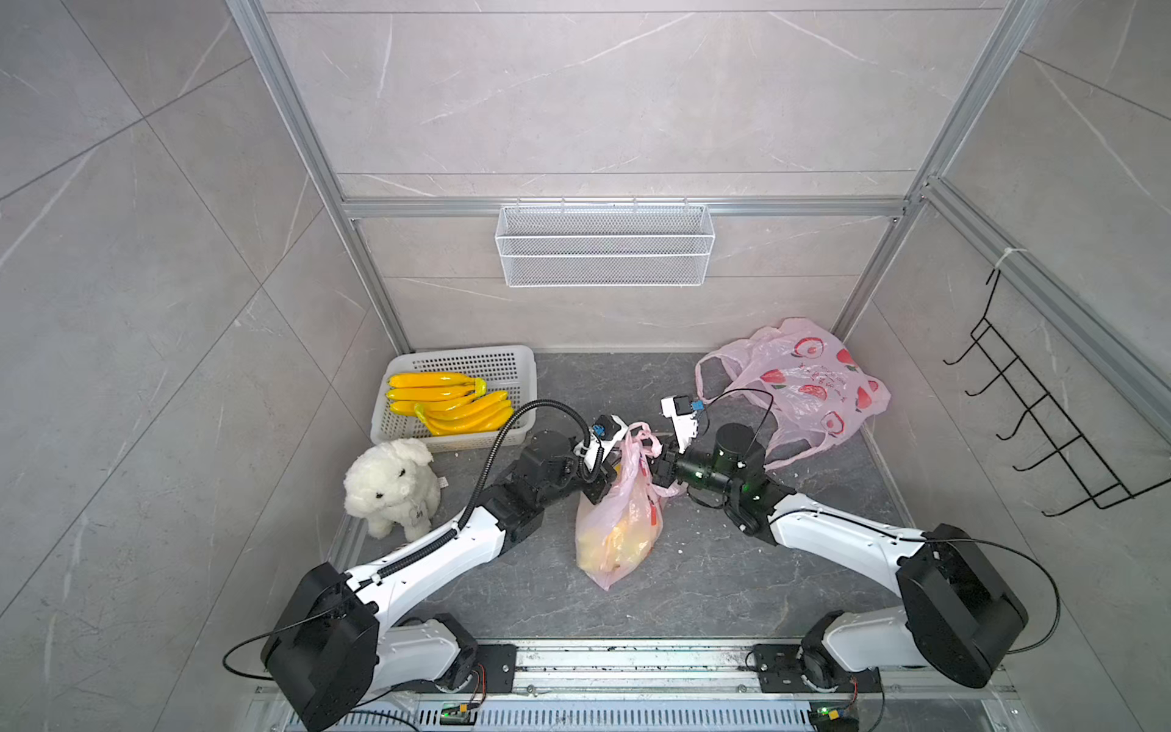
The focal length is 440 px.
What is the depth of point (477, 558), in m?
0.539
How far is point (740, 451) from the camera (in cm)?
62.3
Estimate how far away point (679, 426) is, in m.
0.714
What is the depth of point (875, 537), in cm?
50.0
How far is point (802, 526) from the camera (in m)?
0.570
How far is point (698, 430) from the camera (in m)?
0.720
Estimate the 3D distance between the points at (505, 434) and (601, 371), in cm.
61.6
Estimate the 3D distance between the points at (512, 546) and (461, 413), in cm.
51.7
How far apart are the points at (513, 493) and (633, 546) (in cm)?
26.5
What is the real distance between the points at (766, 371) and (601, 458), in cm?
64.9
